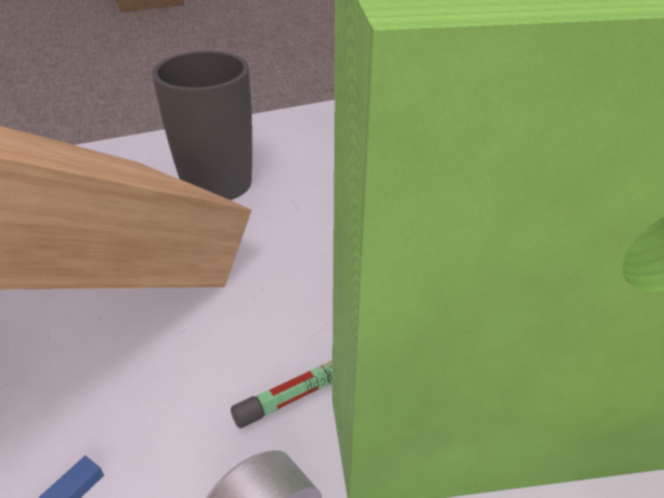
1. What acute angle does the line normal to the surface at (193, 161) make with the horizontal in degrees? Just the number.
4
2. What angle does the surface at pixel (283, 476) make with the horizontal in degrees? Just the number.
29
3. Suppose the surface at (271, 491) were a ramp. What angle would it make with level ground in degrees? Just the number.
8
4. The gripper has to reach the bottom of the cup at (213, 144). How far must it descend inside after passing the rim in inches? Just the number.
3
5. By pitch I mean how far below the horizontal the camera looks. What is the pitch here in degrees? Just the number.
40
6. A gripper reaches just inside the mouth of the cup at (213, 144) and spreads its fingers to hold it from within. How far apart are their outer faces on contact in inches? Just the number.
2
